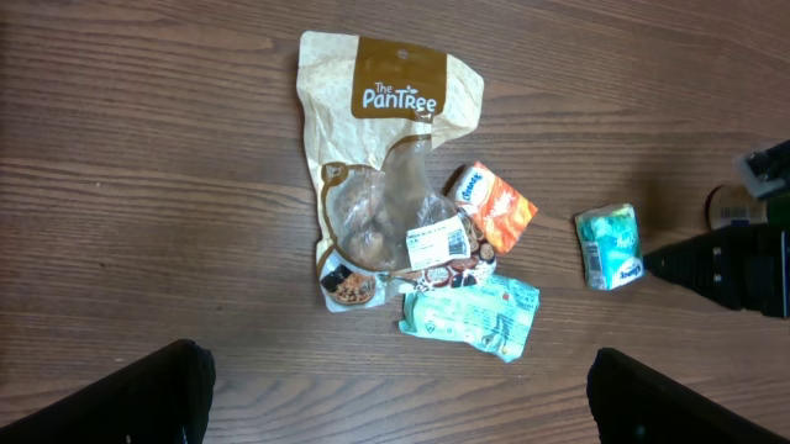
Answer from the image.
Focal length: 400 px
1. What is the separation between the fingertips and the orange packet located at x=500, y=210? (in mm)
approx 275 mm
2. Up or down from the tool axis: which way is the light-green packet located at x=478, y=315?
In the gripper's own frame, pointing straight at the light-green packet located at x=478, y=315 requires the gripper to move down.
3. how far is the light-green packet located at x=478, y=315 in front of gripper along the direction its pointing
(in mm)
204 mm.
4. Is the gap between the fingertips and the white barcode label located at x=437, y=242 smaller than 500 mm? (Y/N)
Y
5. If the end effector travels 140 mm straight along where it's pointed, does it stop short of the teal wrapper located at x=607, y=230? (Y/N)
Y
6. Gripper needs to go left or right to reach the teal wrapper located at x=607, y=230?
Right, that's it.
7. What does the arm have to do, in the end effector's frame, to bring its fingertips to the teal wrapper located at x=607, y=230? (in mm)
Measured from the fingertips in the tool frame, the teal wrapper located at x=607, y=230 lies 195 mm right, 95 mm down and 257 mm forward.
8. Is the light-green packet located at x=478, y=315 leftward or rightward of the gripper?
Hmm, right.
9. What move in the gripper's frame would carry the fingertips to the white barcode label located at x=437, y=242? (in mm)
The gripper should go 32 mm right, 77 mm down and 200 mm forward.
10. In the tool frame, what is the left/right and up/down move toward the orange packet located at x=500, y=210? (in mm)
The alignment correction needed for the orange packet located at x=500, y=210 in gripper coordinates is 91 mm right and 72 mm down.
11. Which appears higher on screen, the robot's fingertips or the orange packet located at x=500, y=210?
In the image, the orange packet located at x=500, y=210 appears higher than the robot's fingertips.
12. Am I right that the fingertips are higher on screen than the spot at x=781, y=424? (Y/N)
Y.
